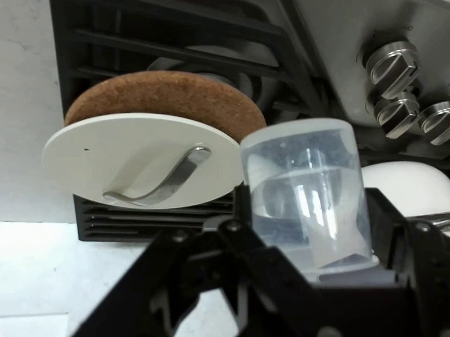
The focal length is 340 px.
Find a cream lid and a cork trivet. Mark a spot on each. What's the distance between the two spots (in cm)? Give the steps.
Cream lid: at (141, 158), depth ≈ 32.9 cm
Cork trivet: at (174, 94), depth ≈ 26.4 cm
Gap across the image ≈ 6.5 cm
Depth gap = 32.9 - 26.4 = 6.5 cm
Total distance = √(gap across the image² + depth gap²) = √(6.5² + 6.5²) = 9.2 cm
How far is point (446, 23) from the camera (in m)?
0.294
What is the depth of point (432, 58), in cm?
32.4
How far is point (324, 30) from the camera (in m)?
0.290
